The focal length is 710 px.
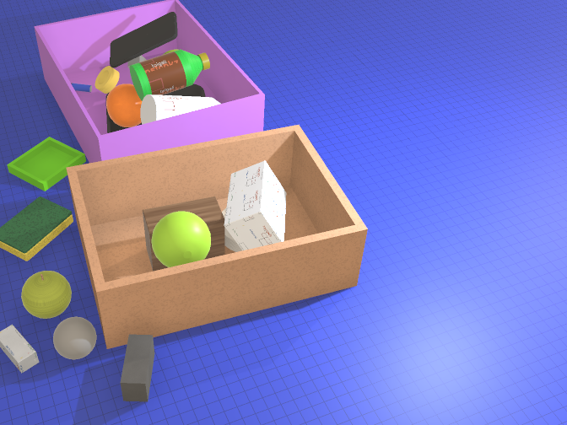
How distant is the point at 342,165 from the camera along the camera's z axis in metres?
1.29

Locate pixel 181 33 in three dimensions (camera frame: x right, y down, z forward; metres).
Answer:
(-0.216, -0.381, 1.500)

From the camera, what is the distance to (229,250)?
1.12m

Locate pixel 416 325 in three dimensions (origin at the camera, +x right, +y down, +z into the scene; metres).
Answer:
(0.191, 0.164, 1.032)

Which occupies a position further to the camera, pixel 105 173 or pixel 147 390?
pixel 105 173

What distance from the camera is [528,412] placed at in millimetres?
938

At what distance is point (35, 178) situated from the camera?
1.20 metres

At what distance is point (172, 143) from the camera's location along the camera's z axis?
120.1 cm

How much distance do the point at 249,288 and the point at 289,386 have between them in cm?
14.5

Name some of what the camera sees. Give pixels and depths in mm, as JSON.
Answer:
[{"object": "block", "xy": [137, 368], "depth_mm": 901}, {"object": "bottle", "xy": [167, 72], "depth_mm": 1243}, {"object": "box", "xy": [17, 348], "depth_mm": 930}, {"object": "phone", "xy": [143, 40], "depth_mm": 1367}]

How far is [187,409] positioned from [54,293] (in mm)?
245

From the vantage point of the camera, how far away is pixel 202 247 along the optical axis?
38.13 inches

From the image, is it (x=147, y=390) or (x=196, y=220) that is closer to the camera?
(x=147, y=390)

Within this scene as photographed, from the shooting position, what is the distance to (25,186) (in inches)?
47.37

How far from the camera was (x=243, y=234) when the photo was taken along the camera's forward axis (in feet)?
3.41

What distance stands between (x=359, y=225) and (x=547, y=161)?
51.7 cm

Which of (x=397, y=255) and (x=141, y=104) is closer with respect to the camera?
(x=397, y=255)

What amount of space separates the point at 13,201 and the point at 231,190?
38.7cm
